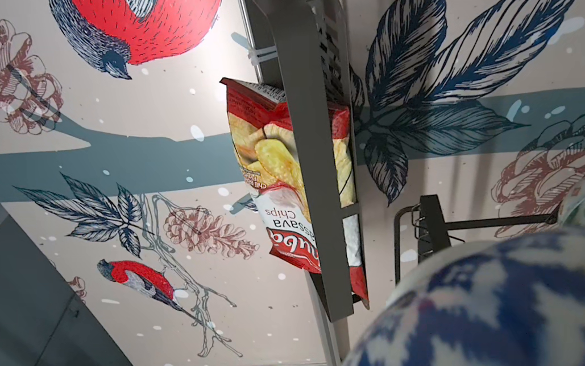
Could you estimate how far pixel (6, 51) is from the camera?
About 54.0 cm.
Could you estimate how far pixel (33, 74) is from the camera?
About 55.5 cm.
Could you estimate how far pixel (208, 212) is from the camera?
About 67.3 cm.
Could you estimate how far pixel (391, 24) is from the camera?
About 46.4 cm.
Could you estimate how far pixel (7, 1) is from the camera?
About 50.1 cm.
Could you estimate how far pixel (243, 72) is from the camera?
About 52.0 cm.
